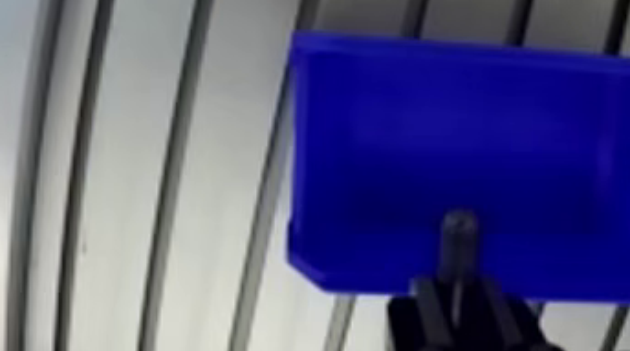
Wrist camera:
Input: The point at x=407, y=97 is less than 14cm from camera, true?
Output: nope
